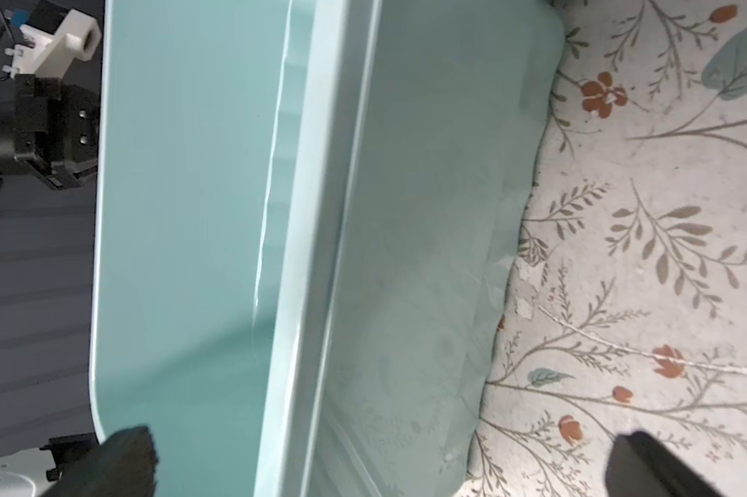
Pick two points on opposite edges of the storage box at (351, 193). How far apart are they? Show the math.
Physical size ≈ 23.3 cm
Endpoints: (100, 182), (527, 202)
Apparent size = √((527 - 100)² + (202 - 182)²) = 427 px
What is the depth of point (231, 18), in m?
0.293
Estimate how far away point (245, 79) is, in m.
0.308
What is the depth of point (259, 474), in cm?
14.0
